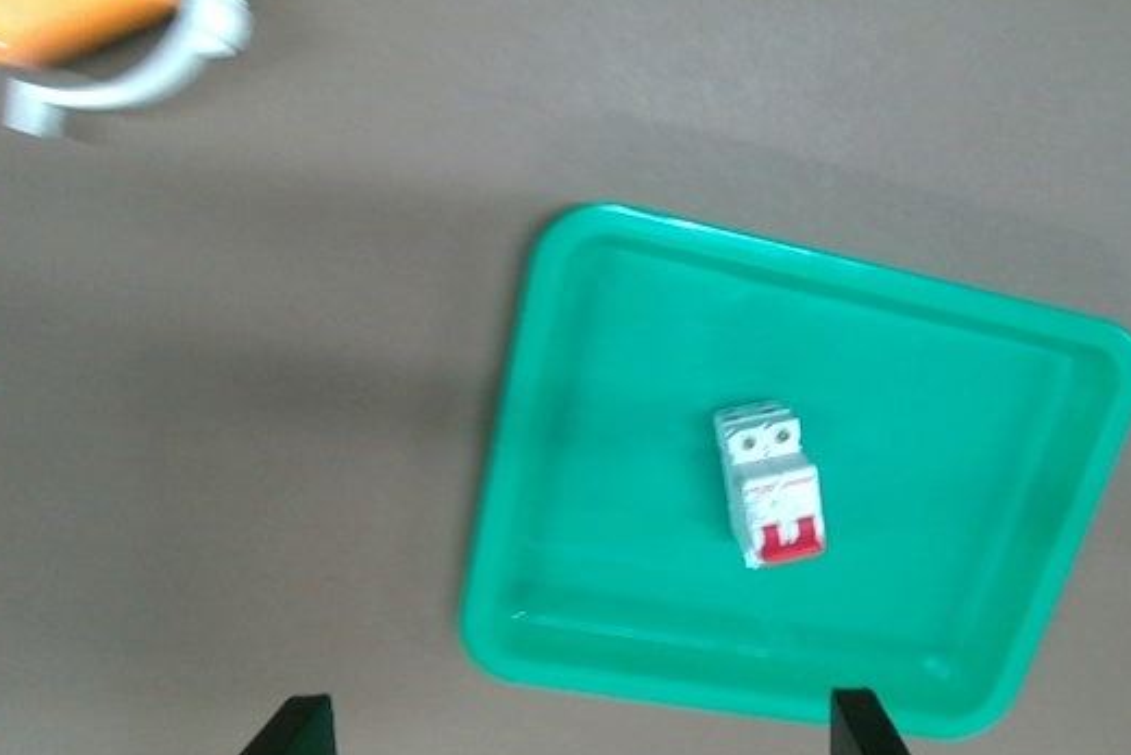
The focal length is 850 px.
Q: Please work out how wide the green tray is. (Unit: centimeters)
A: About 32.9 cm.
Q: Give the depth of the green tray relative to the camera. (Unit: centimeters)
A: About 47.2 cm.
